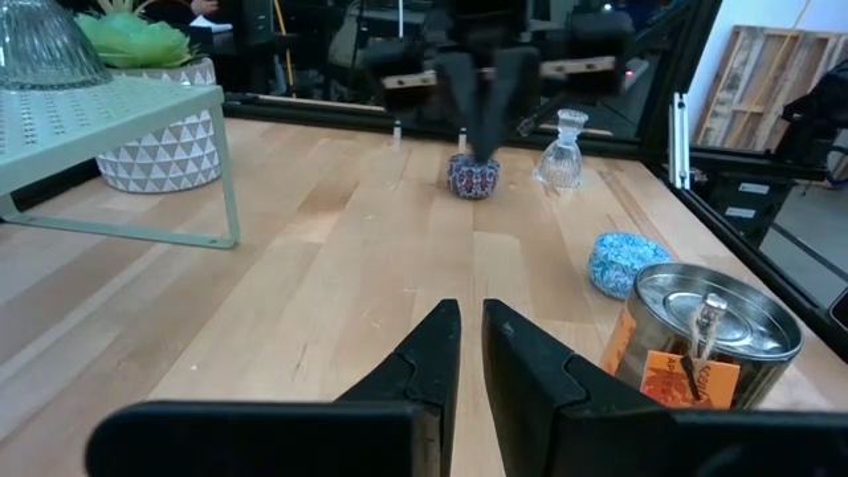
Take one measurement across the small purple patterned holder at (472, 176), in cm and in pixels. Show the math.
True size ≈ 5.9 cm
Opposite edges: (448, 172), (496, 182)
Size in the image = √((496 − 448)² + (182 − 172)²) = 49 px
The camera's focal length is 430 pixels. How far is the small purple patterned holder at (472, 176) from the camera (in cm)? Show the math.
Depth = focal length × true size ÷ size in the image = 430 × 5.9 ÷ 49 = 51.8 cm
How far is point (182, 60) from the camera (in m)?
0.438
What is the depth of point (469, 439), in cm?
24.5
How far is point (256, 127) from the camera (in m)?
0.713
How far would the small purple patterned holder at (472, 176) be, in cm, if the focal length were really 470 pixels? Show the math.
Depth = focal length × true size ÷ size in the image = 470 × 5.9 ÷ 49 = 56.6 cm
